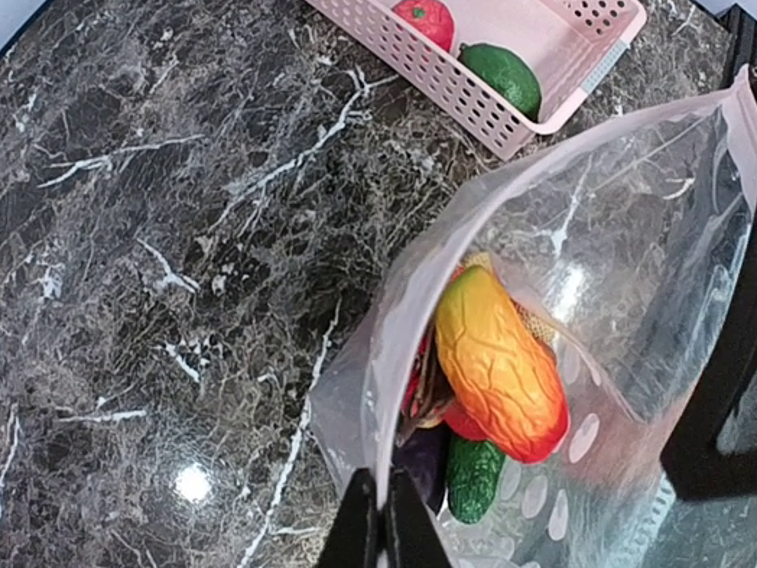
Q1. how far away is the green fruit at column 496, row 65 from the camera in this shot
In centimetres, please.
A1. 37.8 centimetres

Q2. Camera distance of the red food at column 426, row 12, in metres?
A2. 0.392 metres

